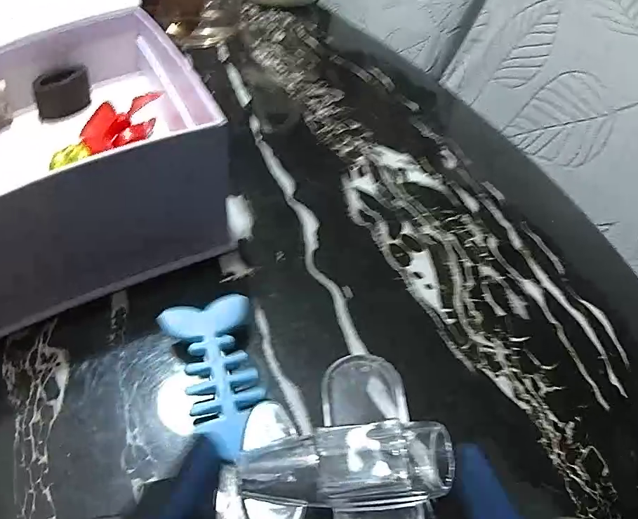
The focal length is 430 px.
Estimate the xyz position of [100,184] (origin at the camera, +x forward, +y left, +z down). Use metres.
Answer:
(0.125, 0.070, -0.026)

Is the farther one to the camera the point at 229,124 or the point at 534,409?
the point at 229,124

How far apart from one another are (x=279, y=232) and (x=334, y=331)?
0.178 ft

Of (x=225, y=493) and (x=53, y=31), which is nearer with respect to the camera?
(x=225, y=493)

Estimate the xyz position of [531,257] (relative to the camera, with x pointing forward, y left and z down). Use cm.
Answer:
(19.5, -10.4, -0.4)

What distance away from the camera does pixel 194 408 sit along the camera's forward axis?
11.9cm

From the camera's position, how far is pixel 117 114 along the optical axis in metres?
0.19

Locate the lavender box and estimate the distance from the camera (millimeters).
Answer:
(45, 260), 129 millimeters

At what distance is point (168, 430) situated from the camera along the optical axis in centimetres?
12.0

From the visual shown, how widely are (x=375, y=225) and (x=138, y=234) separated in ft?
0.34

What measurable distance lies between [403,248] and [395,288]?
0.03 metres

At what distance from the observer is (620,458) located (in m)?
0.12

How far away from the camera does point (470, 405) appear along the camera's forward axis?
13.6 centimetres

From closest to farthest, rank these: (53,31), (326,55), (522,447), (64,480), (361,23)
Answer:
(64,480)
(522,447)
(53,31)
(326,55)
(361,23)

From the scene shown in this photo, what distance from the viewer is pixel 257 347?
145 millimetres

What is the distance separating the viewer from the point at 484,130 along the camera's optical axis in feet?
0.94

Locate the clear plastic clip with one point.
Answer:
[347, 464]

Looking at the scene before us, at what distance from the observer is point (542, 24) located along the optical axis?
34.2 centimetres

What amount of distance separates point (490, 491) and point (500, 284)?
117mm
